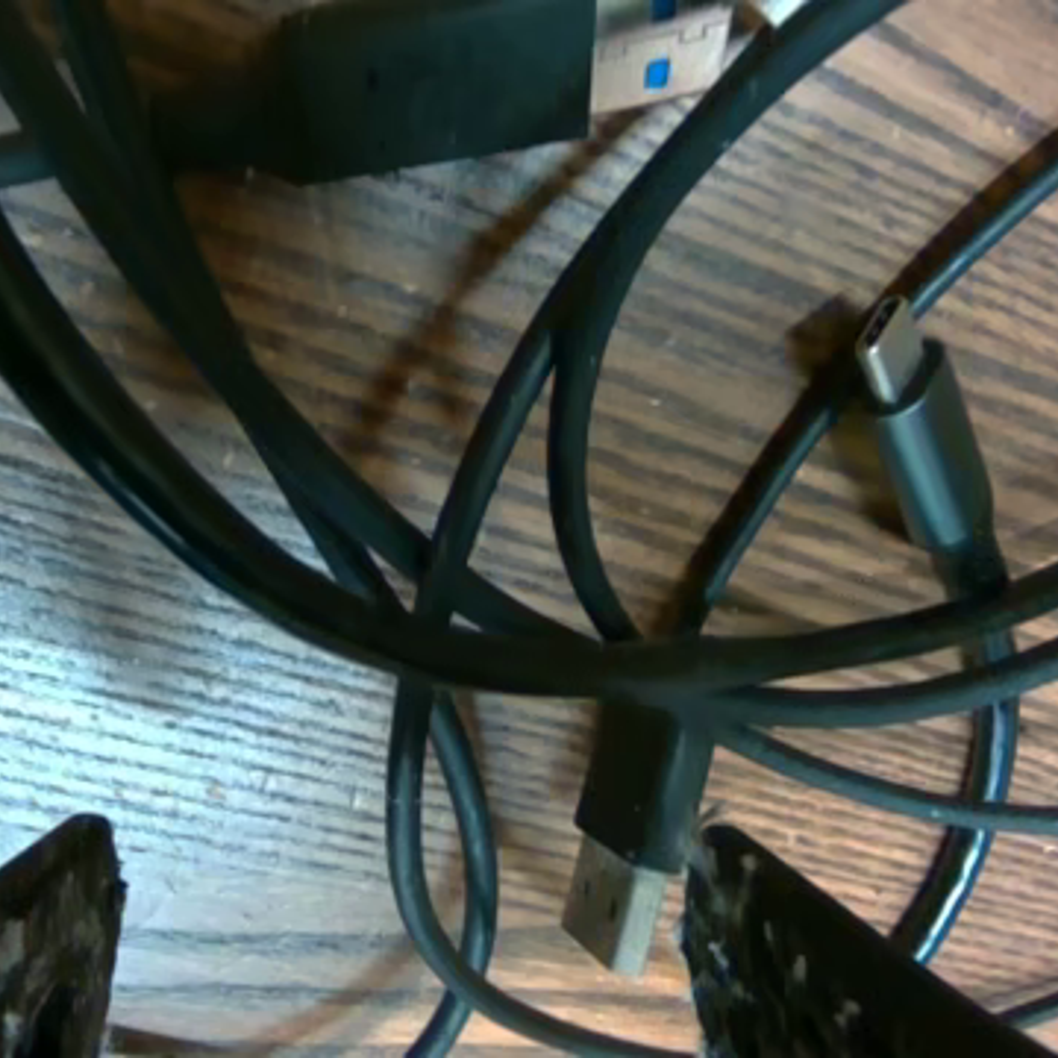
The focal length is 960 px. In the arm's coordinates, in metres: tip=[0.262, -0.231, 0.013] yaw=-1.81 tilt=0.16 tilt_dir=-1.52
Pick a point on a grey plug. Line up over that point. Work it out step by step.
Grey plug: at (921, 427)
Where the gripper would land: (376, 742)
Gap right in the image ≈ 0.054 m
Gap up in the image ≈ 0.041 m
Image right, in the arm's axes = (cos(yaw), sin(yaw)) = (cos(-1.81), sin(-1.81)) = (-0.237, -0.972)
Image up, in the arm's axes = (-sin(yaw), cos(yaw)) = (0.972, -0.237)
Move = gap right × image right + gap up × image up = 0.054 × (-0.237, -0.972) + 0.041 × (0.972, -0.237) = (0.027, -0.062) m
Goal = tip + move = (0.262, -0.231) + (0.027, -0.062) = (0.289, -0.293) m
Length of the move = √(0.027² + (-0.062)²) = 0.068 m
Lined up to begin with (within 0.02 m)? 0.068 ≥ 0.02, so no
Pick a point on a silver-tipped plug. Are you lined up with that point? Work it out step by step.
Silver-tipped plug: at (639, 839)
Where the gripper would land: (376, 742)
Gap right in the image ≈ 0.026 m
Gap up in the image ≈ -0.001 m
Image right, in the arm's axes = (cos(yaw), sin(yaw)) = (cos(-1.81), sin(-1.81)) = (-0.237, -0.972)
Image up, in the arm's axes = (-sin(yaw), cos(yaw)) = (0.972, -0.237)
Move = gap right × image right + gap up × image up = 0.026 × (-0.237, -0.972) + (-0.001) × (0.972, -0.237) = (-0.007, -0.025) m
Goal = tip + move = (0.262, -0.231) + (-0.007, -0.025) = (0.255, -0.256) m
Length of the move = √((-0.007)² + (-0.025)²) = 0.026 m
Lined up (within 0.02 m)? 0.026 ≥ 0.02, so no
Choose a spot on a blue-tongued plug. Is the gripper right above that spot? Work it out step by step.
Blue-tongued plug: at (442, 74)
Where the gripper would land: (376, 742)
Gap right in the image ≈ 0.005 m
Gap up in the image ≈ 0.072 m
Image right, in the arm's axes = (cos(yaw), sin(yaw)) = (cos(-1.81), sin(-1.81)) = (-0.237, -0.972)
Image up, in the arm's axes = (-sin(yaw), cos(yaw)) = (0.972, -0.237)
Move = gap right × image right + gap up × image up = 0.005 × (-0.237, -0.972) + 0.072 × (0.972, -0.237) = (0.069, -0.022) m
Goal = tip + move = (0.262, -0.231) + (0.069, -0.022) = (0.331, -0.253) m
Length of the move = √(0.069² + (-0.022)²) = 0.072 m
Lined up (within 0.02 m)? 0.072 ≥ 0.02, so no
